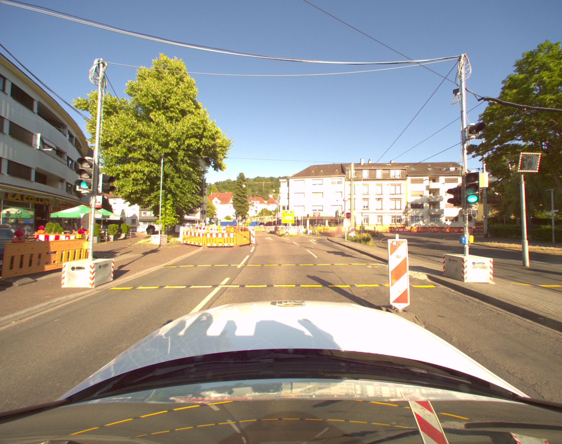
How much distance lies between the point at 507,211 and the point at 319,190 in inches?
1191

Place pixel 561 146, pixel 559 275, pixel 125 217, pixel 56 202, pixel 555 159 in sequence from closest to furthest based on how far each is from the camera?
pixel 559 275
pixel 561 146
pixel 555 159
pixel 56 202
pixel 125 217

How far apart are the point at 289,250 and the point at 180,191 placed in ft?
32.5

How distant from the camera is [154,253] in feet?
36.8

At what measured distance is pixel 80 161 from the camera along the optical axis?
5414mm

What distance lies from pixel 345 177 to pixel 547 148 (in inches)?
1358

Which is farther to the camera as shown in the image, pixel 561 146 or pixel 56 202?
pixel 56 202

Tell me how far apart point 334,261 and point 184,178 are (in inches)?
552

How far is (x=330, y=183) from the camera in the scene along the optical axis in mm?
47414

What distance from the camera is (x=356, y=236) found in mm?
18814

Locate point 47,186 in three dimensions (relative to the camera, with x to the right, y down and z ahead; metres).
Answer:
(-20.17, -2.85, 17.86)

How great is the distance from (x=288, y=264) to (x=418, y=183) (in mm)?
48149

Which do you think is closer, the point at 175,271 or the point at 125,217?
the point at 175,271

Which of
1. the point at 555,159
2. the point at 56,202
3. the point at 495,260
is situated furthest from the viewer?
the point at 56,202

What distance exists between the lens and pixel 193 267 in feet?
25.3

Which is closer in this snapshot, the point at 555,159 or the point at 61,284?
the point at 61,284

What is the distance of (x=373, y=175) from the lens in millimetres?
46202

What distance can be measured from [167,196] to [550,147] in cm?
2492

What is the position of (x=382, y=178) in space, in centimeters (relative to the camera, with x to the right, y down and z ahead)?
(2127, -897, 4579)

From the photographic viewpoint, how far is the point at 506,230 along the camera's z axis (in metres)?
22.2

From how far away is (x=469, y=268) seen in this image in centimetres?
534

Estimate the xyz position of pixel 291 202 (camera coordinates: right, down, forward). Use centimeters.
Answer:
(142, -427, 4912)

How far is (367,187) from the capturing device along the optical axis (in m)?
46.2
